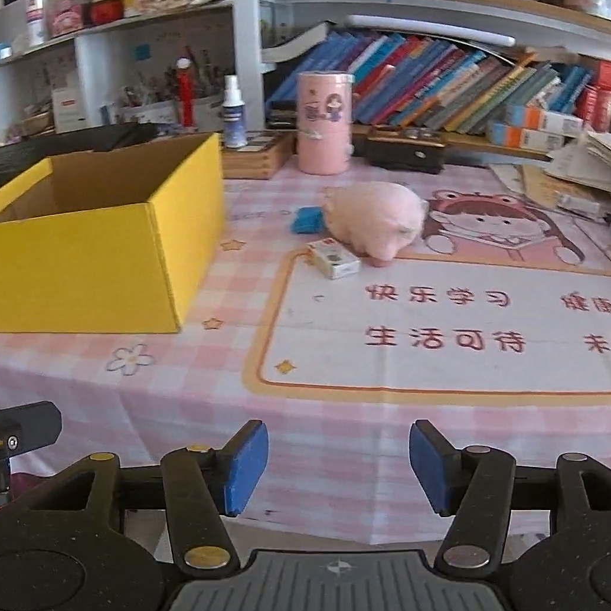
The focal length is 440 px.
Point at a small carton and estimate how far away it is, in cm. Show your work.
Pixel: (333, 258)
Opposite edges: (314, 263), (351, 252)
Span in pixels = sqrt((351 - 314)^2 + (263 - 252)^2) = 39 px
True span ≈ 3.8 cm
Depth = focal length * true span / span in pixels = 440 * 3.8 / 39 = 42.9 cm
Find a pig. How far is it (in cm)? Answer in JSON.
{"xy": [376, 219], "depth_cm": 41.2}
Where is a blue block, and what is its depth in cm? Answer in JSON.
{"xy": [306, 220], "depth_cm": 48.5}
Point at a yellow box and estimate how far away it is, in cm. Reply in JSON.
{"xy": [87, 263], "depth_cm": 30.4}
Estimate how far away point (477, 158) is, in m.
0.754
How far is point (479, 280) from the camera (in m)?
0.423
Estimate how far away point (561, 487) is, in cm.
7.4
